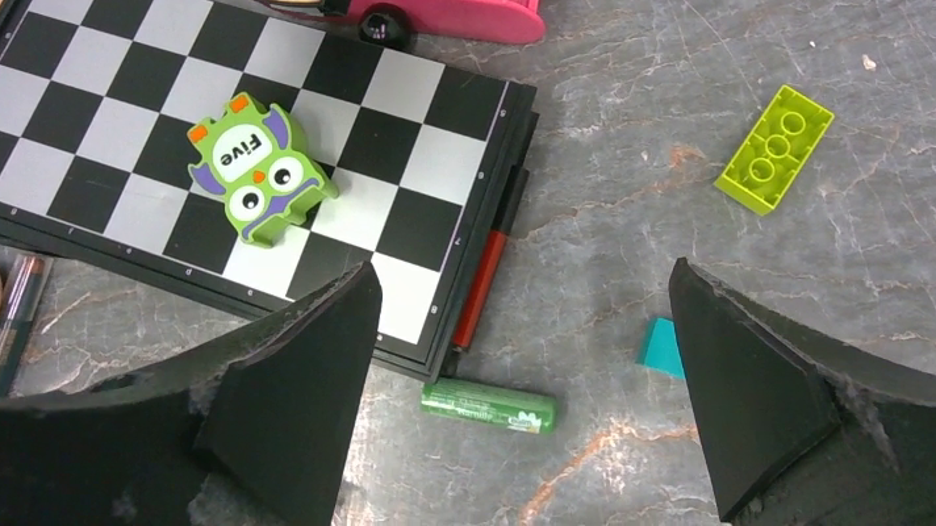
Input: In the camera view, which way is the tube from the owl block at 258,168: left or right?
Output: right
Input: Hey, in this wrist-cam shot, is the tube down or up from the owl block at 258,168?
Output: down
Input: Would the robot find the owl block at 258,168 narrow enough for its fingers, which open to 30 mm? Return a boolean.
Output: false
